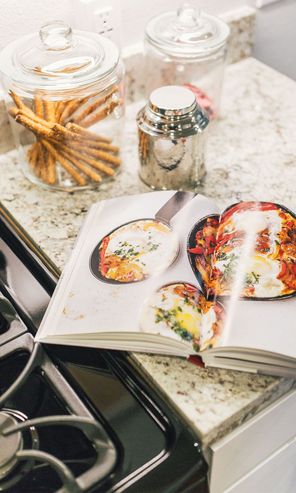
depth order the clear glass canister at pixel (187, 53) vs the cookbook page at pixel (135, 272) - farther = the clear glass canister
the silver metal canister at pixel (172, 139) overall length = 6.0 inches
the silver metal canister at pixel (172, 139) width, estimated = 3.9 inches
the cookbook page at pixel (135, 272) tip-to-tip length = 10.7 inches
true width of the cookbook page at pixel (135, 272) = 7.4 inches
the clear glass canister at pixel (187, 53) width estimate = 6.1 inches
